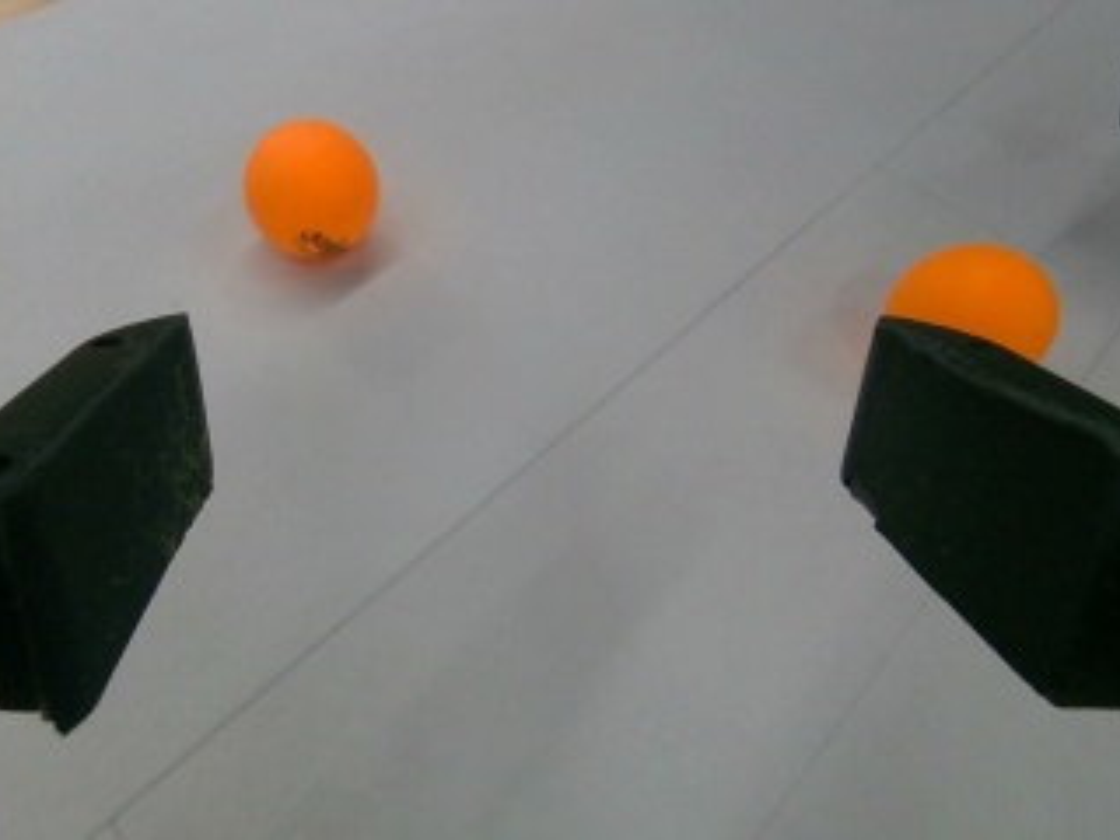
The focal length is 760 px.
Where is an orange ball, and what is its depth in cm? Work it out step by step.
Position in the image: (313, 187)
Edges: (311, 120), (311, 257)
Size in pixels = 257 − 120 = 137 px
Physical size ≈ 3.9 cm
Distance from the camera = focal length × physical size ÷ size in pixels = 760 × 3.9 ÷ 137 = 21.6 cm
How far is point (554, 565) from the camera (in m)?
0.183
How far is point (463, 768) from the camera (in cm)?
15.7
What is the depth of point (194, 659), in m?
0.167
